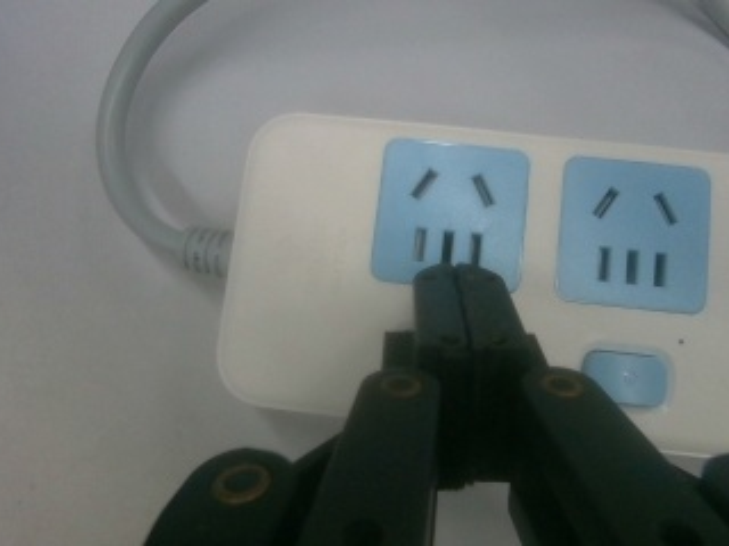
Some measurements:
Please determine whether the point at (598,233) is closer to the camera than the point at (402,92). yes
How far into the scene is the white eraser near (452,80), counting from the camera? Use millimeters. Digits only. not found
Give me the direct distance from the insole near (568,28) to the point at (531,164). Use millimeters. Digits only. not in frame
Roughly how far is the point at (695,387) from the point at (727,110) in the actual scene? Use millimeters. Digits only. 89
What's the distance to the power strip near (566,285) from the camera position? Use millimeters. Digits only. 109
